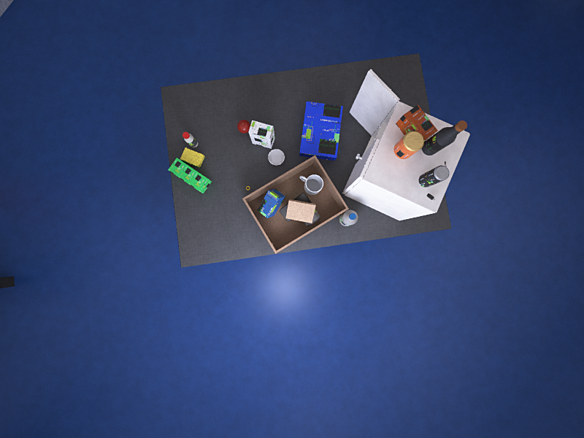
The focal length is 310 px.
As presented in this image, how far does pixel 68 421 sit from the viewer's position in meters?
2.105

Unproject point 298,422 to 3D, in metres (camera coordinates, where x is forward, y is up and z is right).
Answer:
(2.123, -1.389, 0.042)

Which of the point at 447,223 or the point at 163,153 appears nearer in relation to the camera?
the point at 447,223

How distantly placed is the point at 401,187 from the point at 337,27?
5.836ft

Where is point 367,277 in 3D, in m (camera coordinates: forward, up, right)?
(2.209, -0.418, 0.537)

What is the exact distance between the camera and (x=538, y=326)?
2.195m

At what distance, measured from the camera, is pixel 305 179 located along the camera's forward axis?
1477mm

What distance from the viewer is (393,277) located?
2212 millimetres

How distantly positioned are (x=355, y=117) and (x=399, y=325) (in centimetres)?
146.5

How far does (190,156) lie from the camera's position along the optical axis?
61.07 inches

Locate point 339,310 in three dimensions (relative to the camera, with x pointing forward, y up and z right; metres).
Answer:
(2.188, -0.645, 0.332)

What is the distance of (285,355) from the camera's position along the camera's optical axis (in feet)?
7.081

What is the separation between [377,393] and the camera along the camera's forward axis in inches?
84.44

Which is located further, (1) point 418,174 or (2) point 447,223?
(2) point 447,223

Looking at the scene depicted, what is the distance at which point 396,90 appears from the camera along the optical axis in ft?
5.337

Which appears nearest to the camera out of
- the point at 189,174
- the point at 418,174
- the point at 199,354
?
the point at 418,174

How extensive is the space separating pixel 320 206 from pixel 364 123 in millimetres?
476

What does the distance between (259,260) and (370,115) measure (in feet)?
4.054

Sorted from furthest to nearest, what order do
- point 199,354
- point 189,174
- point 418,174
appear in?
point 199,354 > point 189,174 > point 418,174

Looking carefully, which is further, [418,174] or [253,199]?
[253,199]

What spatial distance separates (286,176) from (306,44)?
4.611ft

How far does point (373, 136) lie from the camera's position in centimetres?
159.7

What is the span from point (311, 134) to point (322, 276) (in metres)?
1.065
